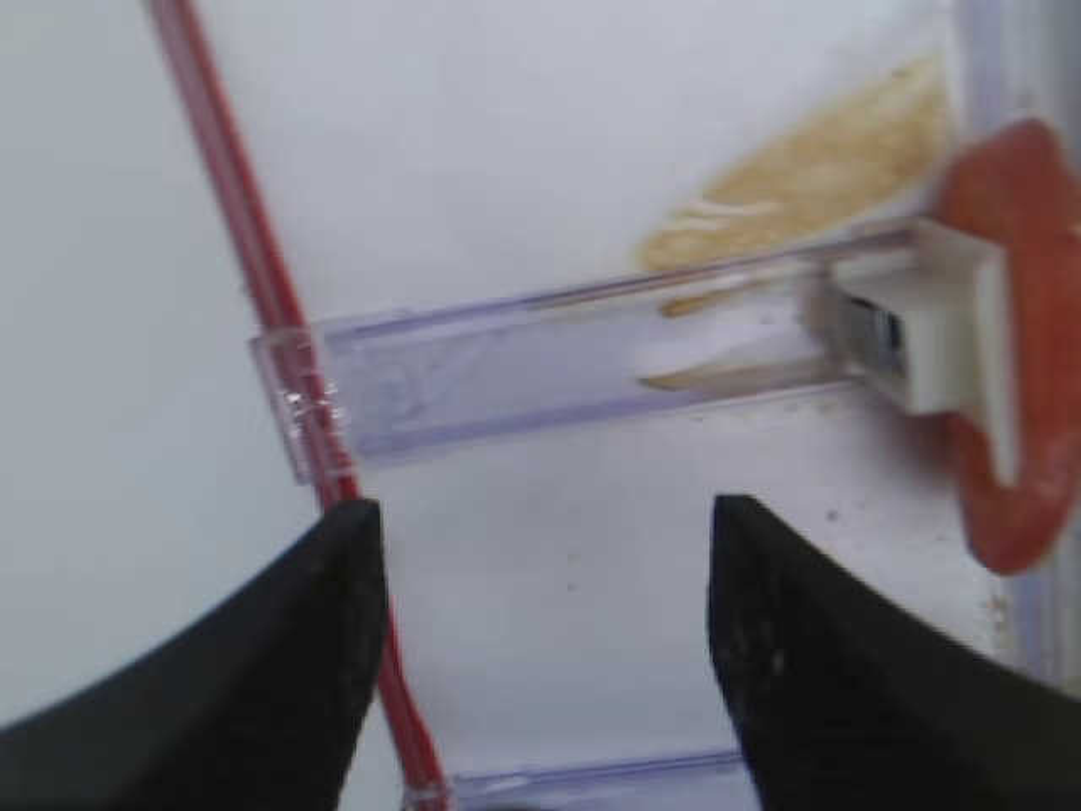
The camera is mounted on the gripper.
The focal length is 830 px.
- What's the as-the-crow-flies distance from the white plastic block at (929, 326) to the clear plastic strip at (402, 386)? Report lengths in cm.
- 11.8 cm
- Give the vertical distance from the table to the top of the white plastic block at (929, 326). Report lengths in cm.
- 4.6 cm
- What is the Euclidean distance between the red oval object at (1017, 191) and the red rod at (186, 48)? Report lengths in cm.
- 16.9 cm
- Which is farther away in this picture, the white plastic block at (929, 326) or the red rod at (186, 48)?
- The red rod
